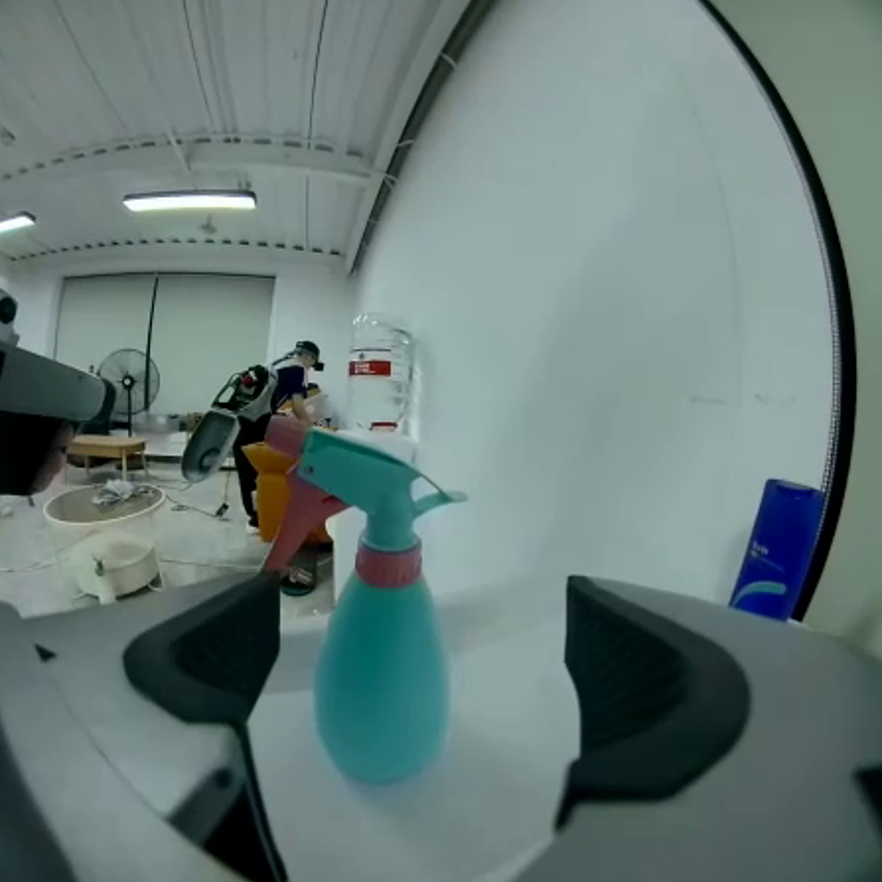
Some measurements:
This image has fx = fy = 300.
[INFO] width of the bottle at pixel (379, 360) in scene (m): 0.232
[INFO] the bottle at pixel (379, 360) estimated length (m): 0.432
